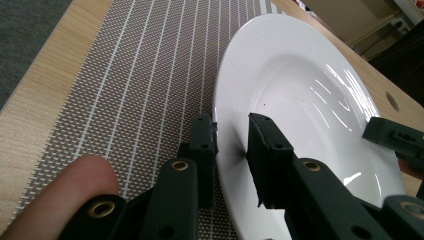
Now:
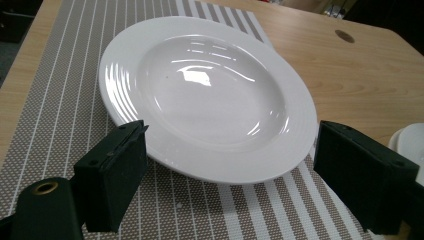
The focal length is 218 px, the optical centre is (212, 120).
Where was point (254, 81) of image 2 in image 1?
[342, 140]
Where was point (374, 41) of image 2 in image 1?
[411, 115]
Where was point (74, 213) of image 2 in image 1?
on the gripper
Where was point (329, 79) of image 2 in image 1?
hidden
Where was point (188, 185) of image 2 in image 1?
out of view
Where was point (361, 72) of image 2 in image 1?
hidden
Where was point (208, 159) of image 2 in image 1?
out of view
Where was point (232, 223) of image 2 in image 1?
out of view
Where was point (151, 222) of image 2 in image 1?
out of view
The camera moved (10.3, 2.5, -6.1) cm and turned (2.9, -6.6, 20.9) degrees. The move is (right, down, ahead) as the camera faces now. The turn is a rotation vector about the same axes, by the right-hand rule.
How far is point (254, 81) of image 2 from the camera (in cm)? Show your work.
In image 1: (342, 140)
Lens distortion: small
With the camera's turn undone = (342, 140) rotated by (-2.9, 6.6, -20.9) degrees = (379, 96)
Parallax in x = 379 - 254 = 125 px
Pixels from centre = 379 - 212 = 167 px
Depth = (focal length * move right - pixels from centre * move ahead) / parallax = (218 * 10.3 - 167 * (-6.1)) / 125 = (2245.4 - (-1018.7)) / 125 = 3264.1 / 125 = 26.1 cm
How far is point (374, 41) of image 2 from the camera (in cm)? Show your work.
In image 1: (411, 115)
Lens distortion: small
With the camera's turn undone = (411, 115) rotated by (-2.9, 6.6, -20.9) degrees = (445, 42)
Parallax in x = 445 - 374 = 71 px
Pixels from centre = 445 - 212 = 233 px
Depth = (focal length * move right - pixels from centre * move ahead) / parallax = (218 * 10.3 - 233 * (-6.1)) / 71 = (2245.4 - (-1421.3)) / 71 = 3666.7 / 71 = 51.6 cm
